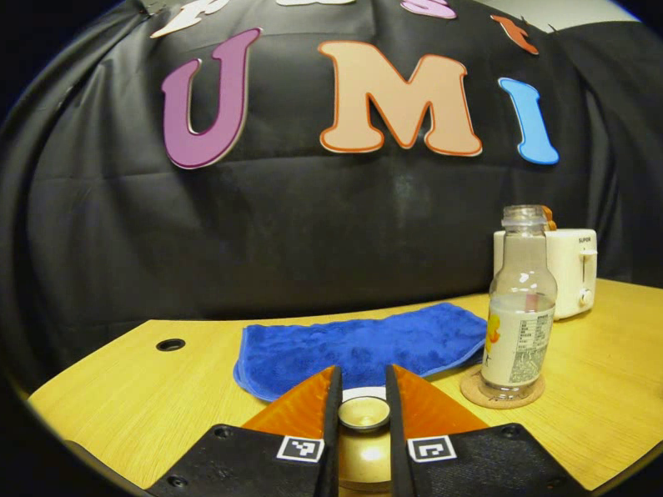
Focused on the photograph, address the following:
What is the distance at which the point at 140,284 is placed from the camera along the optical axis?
0.45 metres

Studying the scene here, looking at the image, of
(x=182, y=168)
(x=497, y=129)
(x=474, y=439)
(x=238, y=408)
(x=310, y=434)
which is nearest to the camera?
(x=474, y=439)

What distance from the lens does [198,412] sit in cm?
18.8

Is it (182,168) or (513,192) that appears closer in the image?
(182,168)

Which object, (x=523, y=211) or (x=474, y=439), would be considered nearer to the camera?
(x=474, y=439)

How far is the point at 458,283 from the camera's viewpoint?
1.674 ft

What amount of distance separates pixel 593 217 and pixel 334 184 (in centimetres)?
77.7

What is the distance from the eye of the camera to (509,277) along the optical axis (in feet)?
0.56

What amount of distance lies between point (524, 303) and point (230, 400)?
28.6 centimetres

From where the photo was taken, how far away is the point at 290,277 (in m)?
0.48

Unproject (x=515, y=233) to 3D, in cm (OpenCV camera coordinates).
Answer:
(14.2, -1.4, 17.1)

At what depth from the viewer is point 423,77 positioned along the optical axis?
45.0cm

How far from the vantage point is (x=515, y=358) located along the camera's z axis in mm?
156

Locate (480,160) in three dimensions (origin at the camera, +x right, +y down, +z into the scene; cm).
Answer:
(31.7, -22.1, 48.4)

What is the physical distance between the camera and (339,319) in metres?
0.46

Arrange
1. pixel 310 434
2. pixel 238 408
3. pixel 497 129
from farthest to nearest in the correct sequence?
pixel 497 129 → pixel 238 408 → pixel 310 434

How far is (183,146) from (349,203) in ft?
1.15

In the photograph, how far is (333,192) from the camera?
46.3 cm

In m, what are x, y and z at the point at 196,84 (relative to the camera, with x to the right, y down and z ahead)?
(-0.299, -0.386, 0.406)

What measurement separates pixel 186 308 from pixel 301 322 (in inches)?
9.47

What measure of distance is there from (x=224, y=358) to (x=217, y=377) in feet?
0.18

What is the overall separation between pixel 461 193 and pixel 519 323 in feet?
1.32
